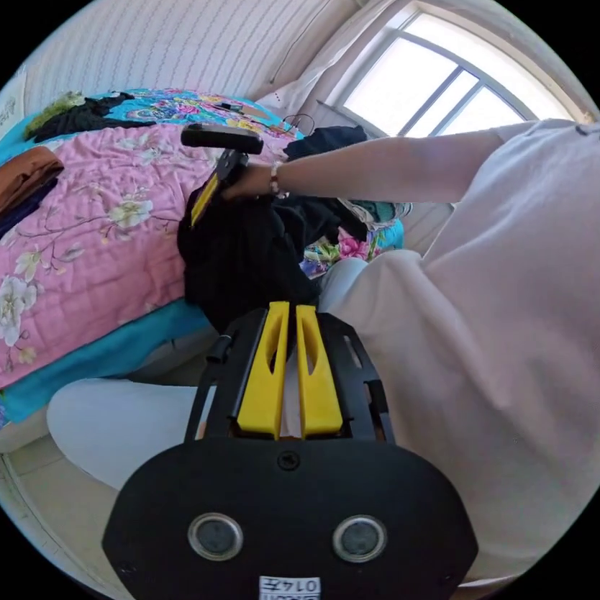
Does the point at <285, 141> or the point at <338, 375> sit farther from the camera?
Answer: the point at <285, 141>
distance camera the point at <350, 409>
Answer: about 2.5 inches
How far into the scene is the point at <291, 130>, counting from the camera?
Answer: about 49.7 inches
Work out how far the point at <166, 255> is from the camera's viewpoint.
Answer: about 14.0 inches
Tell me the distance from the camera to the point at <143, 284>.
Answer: about 12.2 inches
